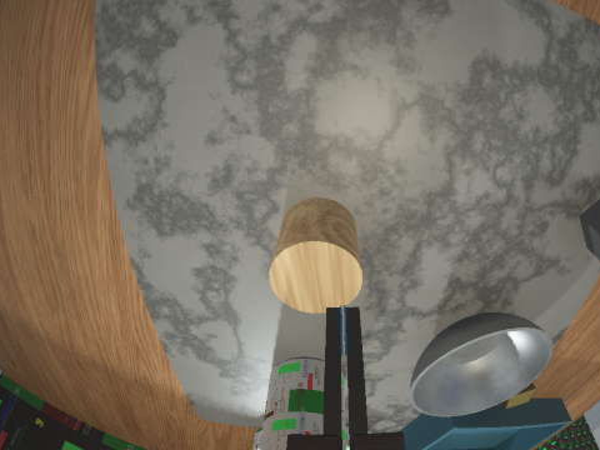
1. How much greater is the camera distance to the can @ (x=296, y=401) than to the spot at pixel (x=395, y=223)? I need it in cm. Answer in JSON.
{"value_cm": 2.8}
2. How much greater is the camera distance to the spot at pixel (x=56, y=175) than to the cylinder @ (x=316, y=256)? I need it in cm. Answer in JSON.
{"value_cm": 4.3}
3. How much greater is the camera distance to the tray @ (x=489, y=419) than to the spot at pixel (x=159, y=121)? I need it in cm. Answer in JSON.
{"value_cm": 9.2}
